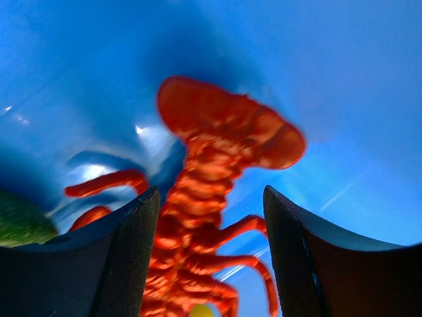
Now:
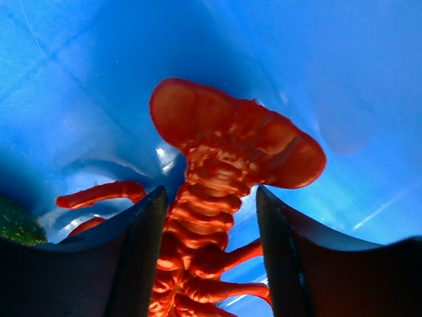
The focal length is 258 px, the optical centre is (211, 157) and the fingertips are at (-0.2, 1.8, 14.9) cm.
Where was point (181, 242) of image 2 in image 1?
[181, 223]
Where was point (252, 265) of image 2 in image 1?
[243, 239]
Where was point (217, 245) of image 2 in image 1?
[212, 223]
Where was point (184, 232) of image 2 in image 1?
[184, 214]
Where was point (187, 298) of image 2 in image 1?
[188, 272]
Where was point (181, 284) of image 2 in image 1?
[182, 260]
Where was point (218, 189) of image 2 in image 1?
[214, 174]
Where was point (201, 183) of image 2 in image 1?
[199, 169]
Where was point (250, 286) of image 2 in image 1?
[242, 258]
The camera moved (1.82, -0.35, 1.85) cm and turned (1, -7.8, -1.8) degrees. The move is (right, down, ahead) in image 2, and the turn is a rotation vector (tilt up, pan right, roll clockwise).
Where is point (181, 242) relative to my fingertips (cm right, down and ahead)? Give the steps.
Same point in image 1: (181, 223)
Lens distortion: small
Corrected for the turn = (181, 223) rotated by (-1, 7.8, 1.8) degrees = (214, 227)
Disparity in x = 214 - 181 = 33 px
Pixels from centre = 214 - 211 = 3 px
Depth = (focal length × move right - pixels from centre × move ahead) / disparity = (258 × 1.82 - 3 × 1.85) / 33 = (469.56 - 5.55) / 33 = 464.01 / 33 = 14.1 cm
Right of the camera = (x - centre x) × depth / focal length = (181 - 211) × 14.1 / 258 = -1.6 cm
Down from the camera = (y - centre y) × depth / focal length = (242 - 157) × 14.1 / 258 = 4.6 cm
Offset = (right, down, depth) - fingertips = (-1.6, 4.6, 14.1) - (-0.2, 1.8, 14.9) = (-1.4, 2.8, -0.8) cm
Would the fingertips close on that exact spot? maybe
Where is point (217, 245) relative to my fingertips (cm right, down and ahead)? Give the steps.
Same point in image 1: (212, 223)
Lens distortion: small
Corrected for the turn = (212, 223) rotated by (-1, 7.8, 1.8) degrees = (245, 229)
Disparity in x = 245 - 217 = 28 px
Pixels from centre = 245 - 211 = 34 px
Depth = (focal length × move right - pixels from centre × move ahead) / disparity = (258 × 1.82 - 34 × 1.85) / 28 = (469.56 - 62.9) / 28 = 406.66 / 28 = 14.5 cm
Right of the camera = (x - centre x) × depth / focal length = (217 - 211) × 14.5 / 258 = 0.3 cm
Down from the camera = (y - centre y) × depth / focal length = (245 - 157) × 14.5 / 258 = 4.9 cm
Offset = (right, down, depth) - fingertips = (0.3, 4.9, 14.5) - (-0.2, 1.8, 14.9) = (0.5, 3.1, -0.4) cm
Would the fingertips close on that exact spot? maybe
